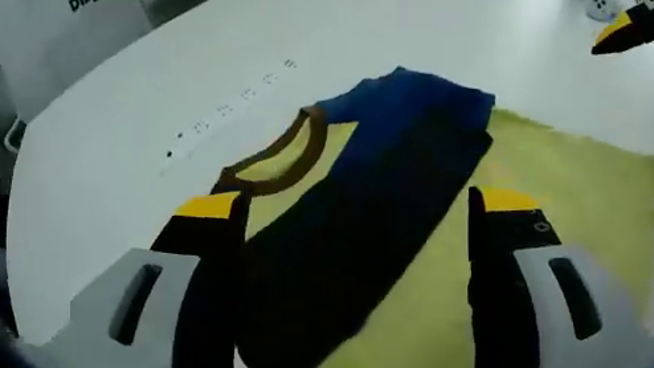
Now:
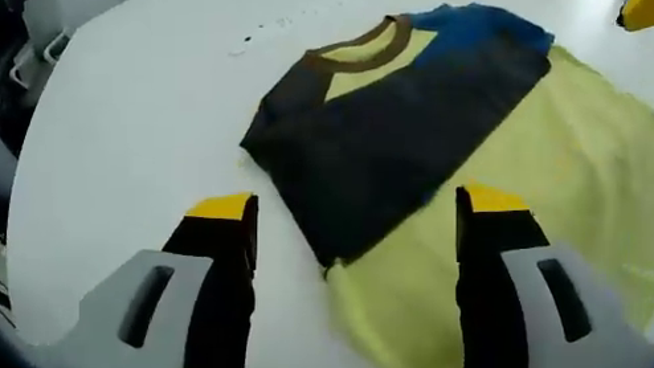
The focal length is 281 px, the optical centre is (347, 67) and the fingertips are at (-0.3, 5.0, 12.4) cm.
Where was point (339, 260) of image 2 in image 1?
out of view
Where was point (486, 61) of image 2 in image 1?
[414, 153]
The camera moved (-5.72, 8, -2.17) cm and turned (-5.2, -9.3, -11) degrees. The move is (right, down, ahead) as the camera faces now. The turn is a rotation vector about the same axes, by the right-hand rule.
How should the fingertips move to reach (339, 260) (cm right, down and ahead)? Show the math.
In image 1: out of view, so can't triangulate
Depth ~ 14.3 cm
Right of the camera ~ -0.5 cm
Down from the camera ~ 11.8 cm
Offset = (right, down, depth) - fingertips = (-0.5, 11.8, 14.3) - (-0.3, 5.0, 12.4) = (-0.2, 6.8, 1.9) cm
If I closed now, would that point be between the fingertips? no
